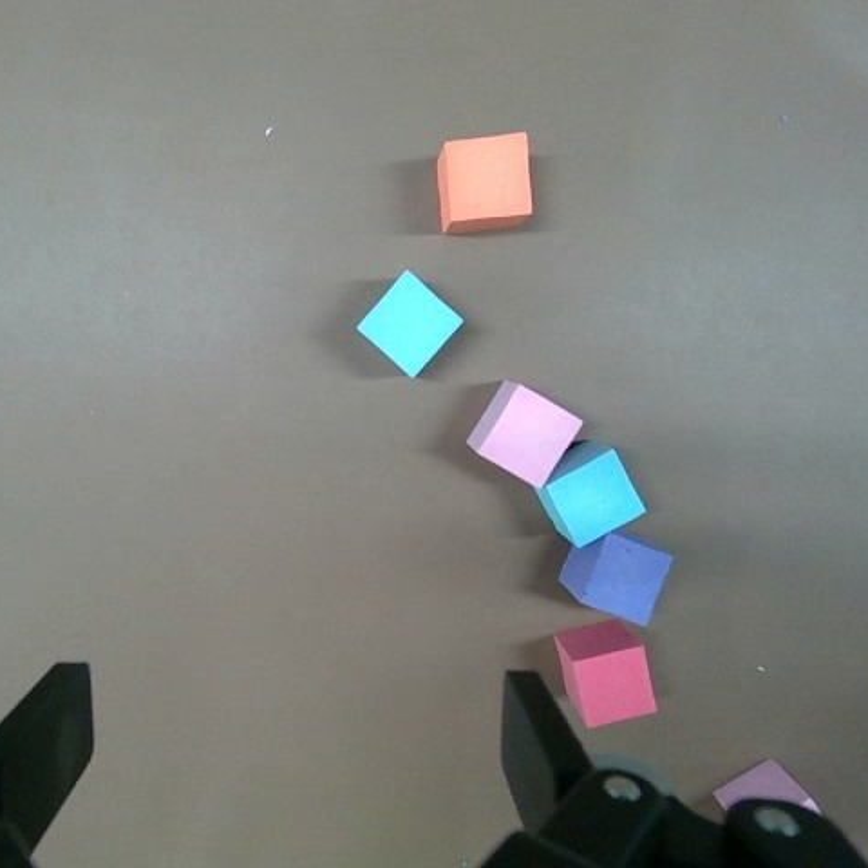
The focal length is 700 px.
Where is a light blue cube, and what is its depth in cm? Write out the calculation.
Pixel: (586, 496)
Edge pixels: (548, 513), (624, 471)
Apparent size = sqrt((624 - 548)**2 + (513 - 471)**2) = 87 px
True size ~ 6.7 cm
Distance from the camera = focal length * true size / apparent size = 700 * 6.7 / 87 = 53.9 cm
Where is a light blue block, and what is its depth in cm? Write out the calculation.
Pixel: (411, 324)
Edge pixels: (384, 352), (435, 295)
Apparent size = sqrt((435 - 384)**2 + (352 - 295)**2) = 76 px
True size ~ 5.8 cm
Distance from the camera = focal length * true size / apparent size = 700 * 5.8 / 76 = 53.4 cm
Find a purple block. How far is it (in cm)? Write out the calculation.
Pixel: (619, 570)
Edge pixels: (569, 555), (661, 588)
Apparent size = sqrt((661 - 569)**2 + (588 - 555)**2) = 98 px
True size ~ 7.6 cm
Distance from the camera = focal length * true size / apparent size = 700 * 7.6 / 98 = 54.3 cm
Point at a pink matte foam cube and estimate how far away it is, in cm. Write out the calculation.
Pixel: (603, 655)
Edge pixels: (594, 624), (618, 720)
Apparent size = sqrt((618 - 594)**2 + (720 - 624)**2) = 99 px
True size ~ 8.1 cm
Distance from the camera = focal length * true size / apparent size = 700 * 8.1 / 99 = 57.3 cm
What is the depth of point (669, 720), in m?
0.636
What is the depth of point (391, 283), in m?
0.594
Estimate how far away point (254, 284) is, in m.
0.595
